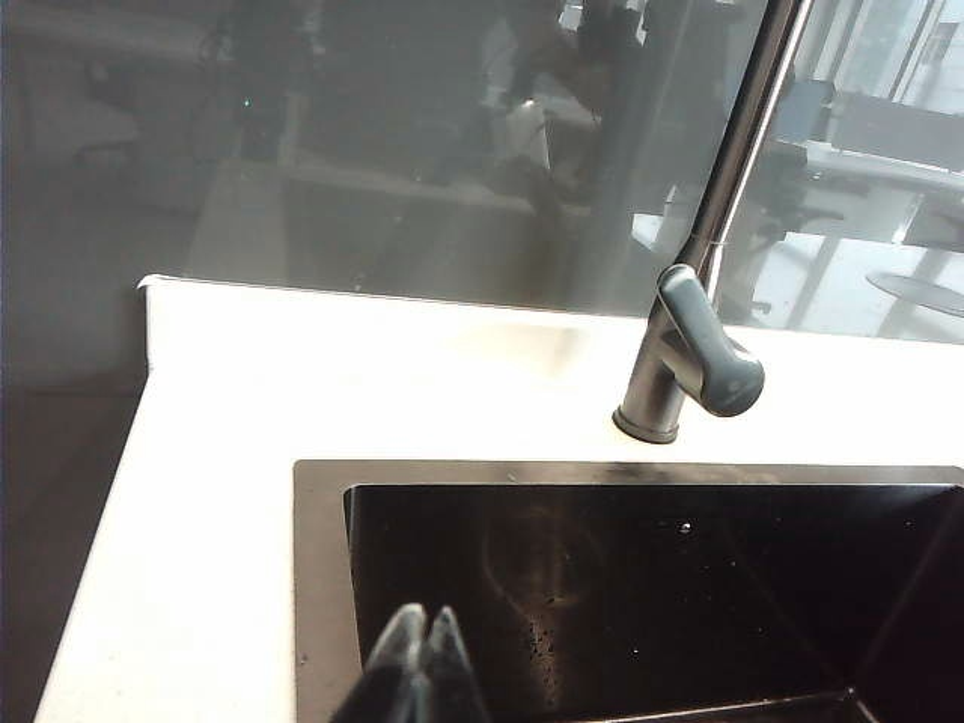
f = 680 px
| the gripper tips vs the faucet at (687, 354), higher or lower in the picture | lower |
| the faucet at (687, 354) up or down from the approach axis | down |
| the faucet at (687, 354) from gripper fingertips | 13.5 inches |
